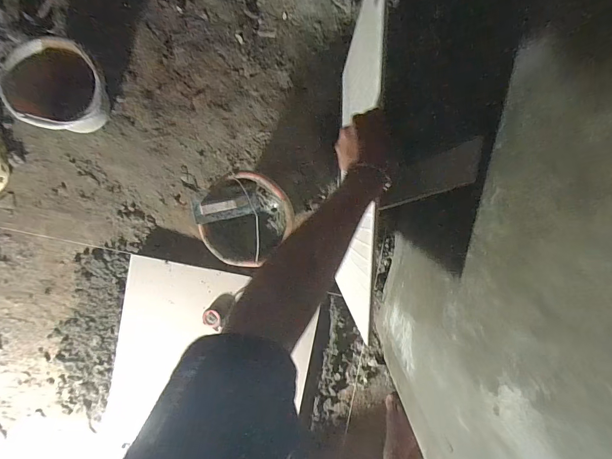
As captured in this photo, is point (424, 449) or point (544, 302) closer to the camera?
point (544, 302)

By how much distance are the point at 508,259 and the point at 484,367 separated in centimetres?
13.0

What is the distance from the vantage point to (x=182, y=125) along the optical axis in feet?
3.682

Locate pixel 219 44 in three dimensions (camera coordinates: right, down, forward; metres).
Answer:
(-0.252, -0.539, 1.099)

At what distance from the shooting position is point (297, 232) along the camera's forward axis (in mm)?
1015

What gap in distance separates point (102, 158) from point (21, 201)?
1.004 ft

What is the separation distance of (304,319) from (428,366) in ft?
1.753

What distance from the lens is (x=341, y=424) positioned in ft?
3.644

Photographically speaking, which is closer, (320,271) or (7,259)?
(320,271)

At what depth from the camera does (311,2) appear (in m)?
1.090

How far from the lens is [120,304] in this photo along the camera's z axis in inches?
44.70

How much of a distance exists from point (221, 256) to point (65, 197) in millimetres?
569

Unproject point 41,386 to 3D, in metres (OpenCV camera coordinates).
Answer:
(-0.874, 0.524, 1.176)

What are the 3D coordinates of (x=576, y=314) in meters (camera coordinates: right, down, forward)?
(0.223, 0.070, 0.287)

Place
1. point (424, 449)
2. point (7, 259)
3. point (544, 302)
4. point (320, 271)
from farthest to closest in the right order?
point (7, 259) > point (320, 271) > point (424, 449) > point (544, 302)

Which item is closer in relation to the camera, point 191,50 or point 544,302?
point 544,302

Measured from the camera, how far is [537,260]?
1.171 ft

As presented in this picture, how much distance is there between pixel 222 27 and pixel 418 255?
870 mm

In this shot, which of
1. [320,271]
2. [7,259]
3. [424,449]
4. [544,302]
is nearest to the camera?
[544,302]

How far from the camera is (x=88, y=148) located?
3.742ft

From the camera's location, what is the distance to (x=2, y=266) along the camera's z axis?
117.1 cm

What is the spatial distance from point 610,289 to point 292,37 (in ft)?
3.520

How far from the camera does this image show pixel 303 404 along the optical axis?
3.542 ft
